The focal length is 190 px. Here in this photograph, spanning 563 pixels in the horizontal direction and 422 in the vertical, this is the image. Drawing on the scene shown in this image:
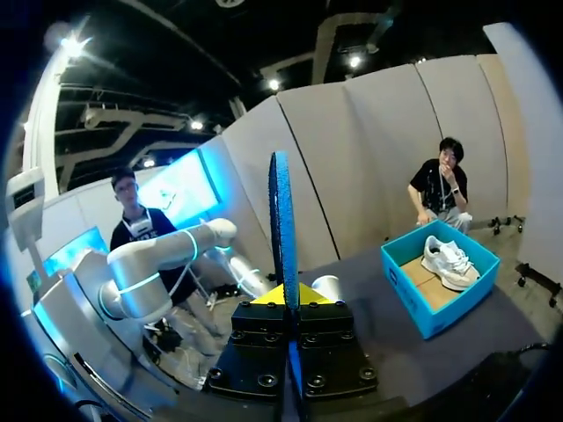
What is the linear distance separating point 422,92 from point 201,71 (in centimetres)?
405.6

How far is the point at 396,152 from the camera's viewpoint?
1537mm

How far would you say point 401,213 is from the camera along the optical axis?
1764 millimetres

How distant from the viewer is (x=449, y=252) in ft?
1.510

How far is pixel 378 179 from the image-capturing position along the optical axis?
1.721m

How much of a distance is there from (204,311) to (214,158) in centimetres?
150.6

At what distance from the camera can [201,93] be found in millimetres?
3376

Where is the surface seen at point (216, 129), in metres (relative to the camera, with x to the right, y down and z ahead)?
(-2.192, -2.475, 4.563)

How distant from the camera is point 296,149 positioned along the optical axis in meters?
1.466

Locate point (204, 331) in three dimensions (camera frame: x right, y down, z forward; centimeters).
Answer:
(-68.0, 87.7, 109.7)

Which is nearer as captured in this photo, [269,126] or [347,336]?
[347,336]

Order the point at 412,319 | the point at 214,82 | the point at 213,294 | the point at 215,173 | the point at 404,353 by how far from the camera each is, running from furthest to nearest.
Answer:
the point at 214,82
the point at 213,294
the point at 215,173
the point at 412,319
the point at 404,353

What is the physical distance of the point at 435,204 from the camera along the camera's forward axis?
1.215m

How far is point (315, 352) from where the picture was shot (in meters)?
0.060

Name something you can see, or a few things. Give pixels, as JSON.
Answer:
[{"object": "insole", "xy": [281, 229]}]

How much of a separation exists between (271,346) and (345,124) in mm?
1781

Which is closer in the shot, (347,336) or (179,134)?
(347,336)

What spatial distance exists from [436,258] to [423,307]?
0.802 feet
